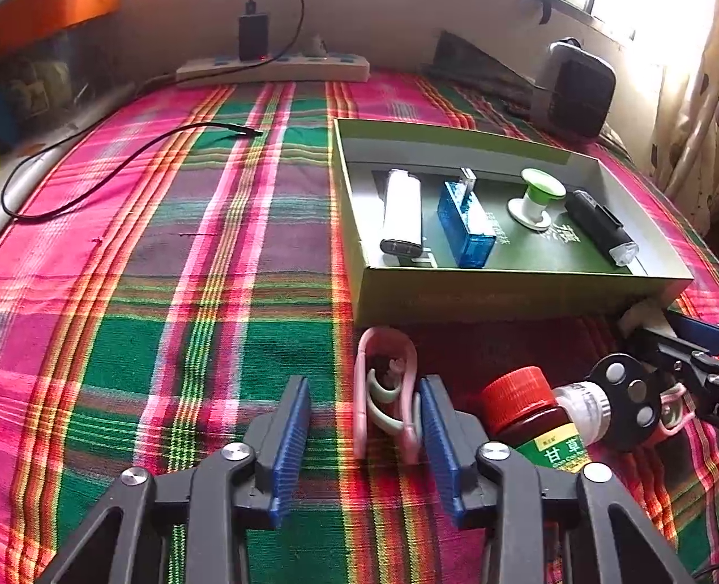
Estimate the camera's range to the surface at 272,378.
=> ~5.2 inches.
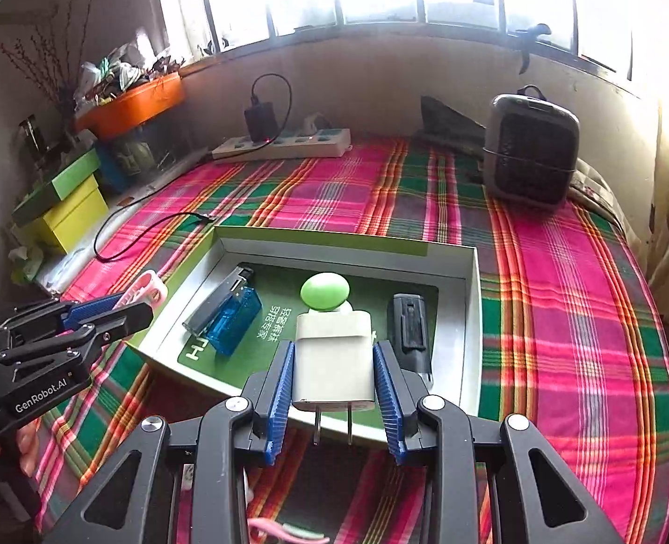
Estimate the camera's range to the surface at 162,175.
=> ~20.8 inches.
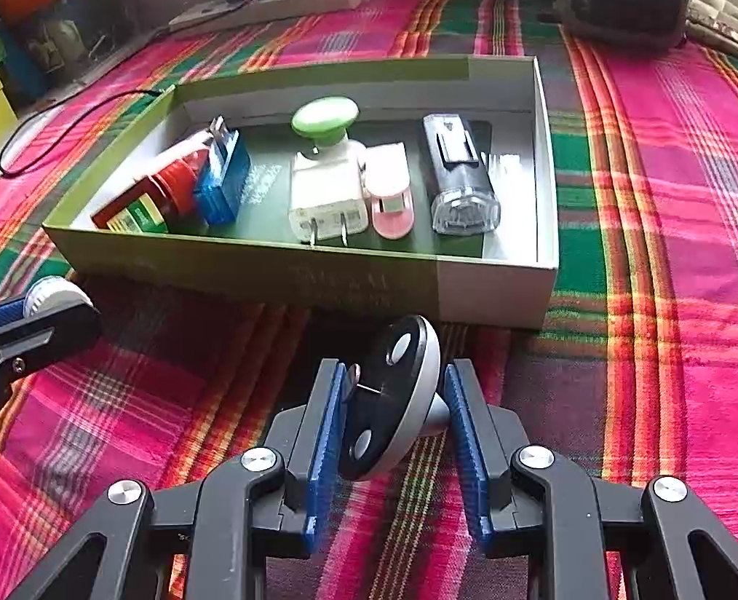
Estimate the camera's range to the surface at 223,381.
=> ~6.5 inches.
